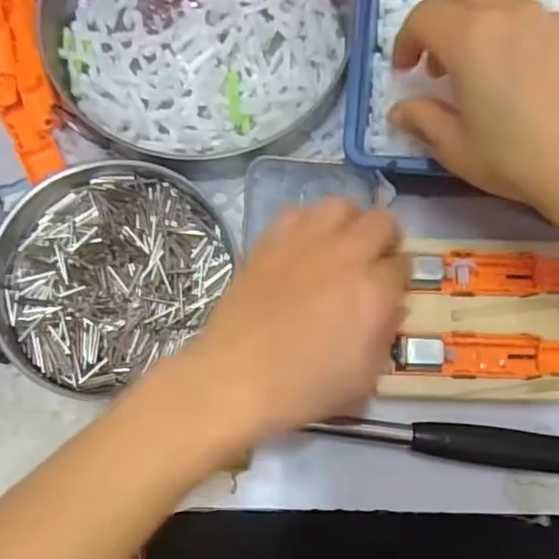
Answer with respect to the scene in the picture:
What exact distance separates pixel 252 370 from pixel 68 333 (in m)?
0.152

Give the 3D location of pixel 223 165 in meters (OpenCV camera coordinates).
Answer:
(-0.033, -0.067, 0.379)

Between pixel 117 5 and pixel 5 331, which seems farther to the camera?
pixel 117 5

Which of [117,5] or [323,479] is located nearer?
[323,479]

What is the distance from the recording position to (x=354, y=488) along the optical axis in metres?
0.310

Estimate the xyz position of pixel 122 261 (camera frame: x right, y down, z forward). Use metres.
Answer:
(-0.089, -0.008, 0.346)

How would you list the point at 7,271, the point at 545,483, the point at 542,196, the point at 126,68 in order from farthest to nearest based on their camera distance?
the point at 126,68
the point at 7,271
the point at 545,483
the point at 542,196

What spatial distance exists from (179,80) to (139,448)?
0.240 meters

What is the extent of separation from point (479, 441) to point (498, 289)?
86mm

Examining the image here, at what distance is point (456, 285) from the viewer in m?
0.322

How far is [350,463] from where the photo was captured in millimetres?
313

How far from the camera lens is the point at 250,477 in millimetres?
314

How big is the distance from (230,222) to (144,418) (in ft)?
0.509

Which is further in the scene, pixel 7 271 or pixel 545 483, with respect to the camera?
pixel 7 271

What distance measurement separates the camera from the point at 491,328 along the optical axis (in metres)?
0.313

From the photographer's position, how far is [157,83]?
378 millimetres

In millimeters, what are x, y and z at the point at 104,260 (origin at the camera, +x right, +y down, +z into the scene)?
(-100, -8, 348)

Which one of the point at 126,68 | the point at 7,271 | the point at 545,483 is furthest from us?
the point at 126,68

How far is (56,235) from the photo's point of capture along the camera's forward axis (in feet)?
1.181

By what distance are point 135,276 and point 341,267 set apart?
0.144 metres

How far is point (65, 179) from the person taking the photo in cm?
34.7

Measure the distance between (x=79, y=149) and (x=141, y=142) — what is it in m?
0.041

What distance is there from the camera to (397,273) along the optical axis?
0.279 meters
